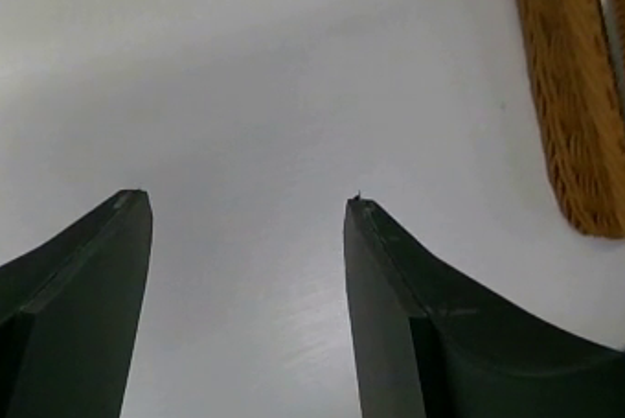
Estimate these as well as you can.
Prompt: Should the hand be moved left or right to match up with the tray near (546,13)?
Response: right

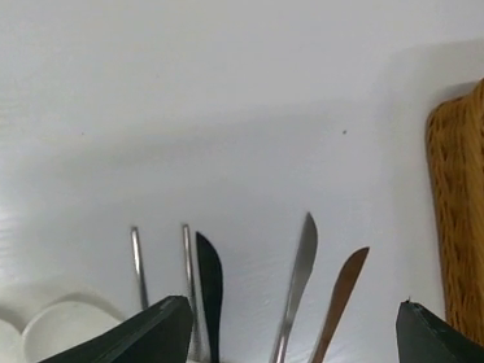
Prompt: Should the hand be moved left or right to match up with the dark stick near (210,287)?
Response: left

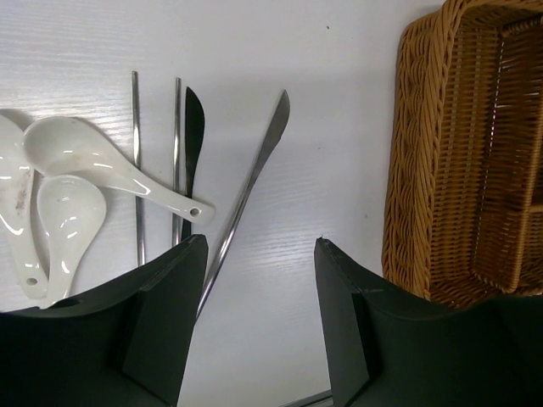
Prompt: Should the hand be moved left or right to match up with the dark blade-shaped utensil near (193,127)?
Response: left

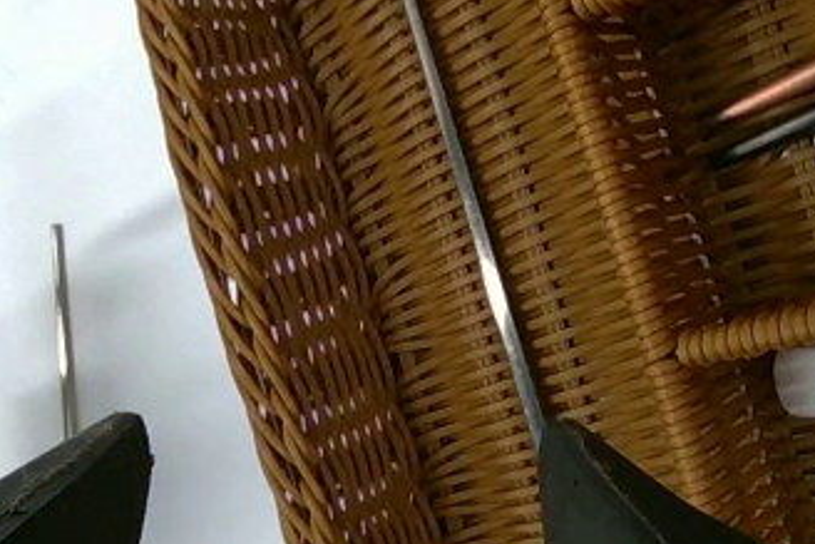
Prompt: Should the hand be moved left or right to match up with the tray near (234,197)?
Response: left

